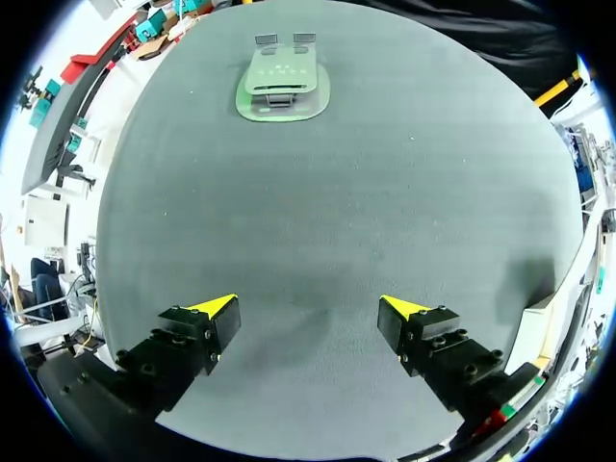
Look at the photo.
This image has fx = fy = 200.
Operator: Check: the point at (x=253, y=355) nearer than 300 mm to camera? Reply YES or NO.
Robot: YES.
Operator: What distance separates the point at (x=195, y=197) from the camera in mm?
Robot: Roughly 140 mm from the viewpoint.
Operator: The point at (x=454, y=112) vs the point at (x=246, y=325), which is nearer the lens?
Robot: The point at (x=246, y=325), by the look of it.
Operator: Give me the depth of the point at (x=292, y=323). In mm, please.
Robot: Somewhere near 133 mm.
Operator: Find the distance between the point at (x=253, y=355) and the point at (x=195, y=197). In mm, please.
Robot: Roughly 131 mm in a straight line.
